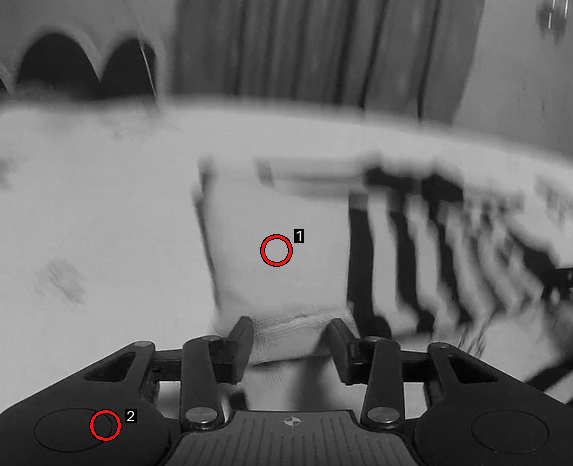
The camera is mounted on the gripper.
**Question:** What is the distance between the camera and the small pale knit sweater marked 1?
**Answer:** 21.4 cm

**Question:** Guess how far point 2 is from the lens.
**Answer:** 4.9 cm

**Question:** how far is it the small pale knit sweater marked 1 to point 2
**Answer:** 17.1 cm

